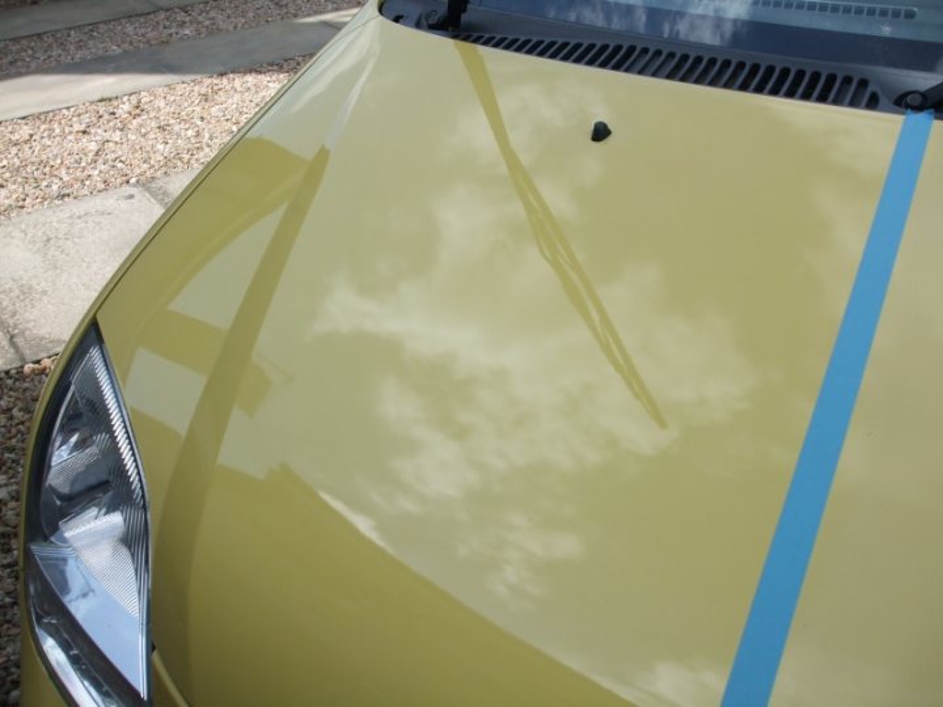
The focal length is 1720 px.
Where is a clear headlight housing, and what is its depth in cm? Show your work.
Position in the image: (88, 537)
Edge pixels: (85, 335), (96, 702)
Size in the image = √((96 - 85)² + (702 - 335)²) = 367 px
Real size ≈ 45.0 cm
Depth = focal length × real size / size in the image = 1720 × 45.0 / 367 = 210.9 cm
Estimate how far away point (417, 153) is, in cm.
229.5
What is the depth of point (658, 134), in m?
2.21
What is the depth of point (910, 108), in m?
2.16
